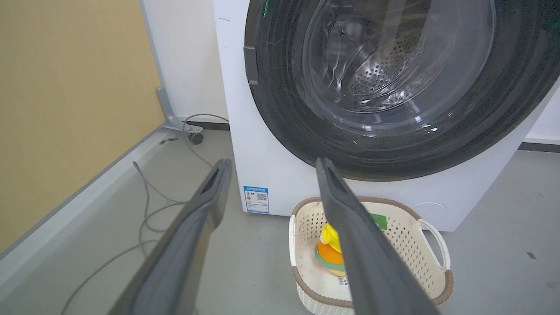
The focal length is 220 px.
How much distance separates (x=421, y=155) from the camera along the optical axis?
42.5 centimetres

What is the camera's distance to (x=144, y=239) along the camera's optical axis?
639mm

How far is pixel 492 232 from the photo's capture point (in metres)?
0.613

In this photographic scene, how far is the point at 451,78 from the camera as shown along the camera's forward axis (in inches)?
15.27

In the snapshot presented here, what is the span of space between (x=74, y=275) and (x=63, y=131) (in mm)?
426

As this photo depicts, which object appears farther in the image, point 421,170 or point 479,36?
point 421,170

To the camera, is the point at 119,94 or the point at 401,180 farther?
the point at 119,94

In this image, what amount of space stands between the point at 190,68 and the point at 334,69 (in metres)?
0.797

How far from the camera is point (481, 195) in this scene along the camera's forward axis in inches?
19.72

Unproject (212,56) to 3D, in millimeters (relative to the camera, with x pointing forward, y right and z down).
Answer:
(943, -294, -426)

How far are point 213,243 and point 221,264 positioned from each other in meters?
0.073

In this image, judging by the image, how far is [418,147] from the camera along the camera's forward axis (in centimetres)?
42.3

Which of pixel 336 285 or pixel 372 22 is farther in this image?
pixel 336 285

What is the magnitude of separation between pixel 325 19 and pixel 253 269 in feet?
1.934

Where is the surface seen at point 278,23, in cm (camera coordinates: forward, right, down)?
(33.7, 0.0, -20.5)

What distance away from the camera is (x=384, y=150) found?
0.442 metres

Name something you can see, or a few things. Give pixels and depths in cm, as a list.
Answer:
- big white front-loading washing machine (232, 110): 46.2 cm

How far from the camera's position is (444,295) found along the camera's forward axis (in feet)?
1.149
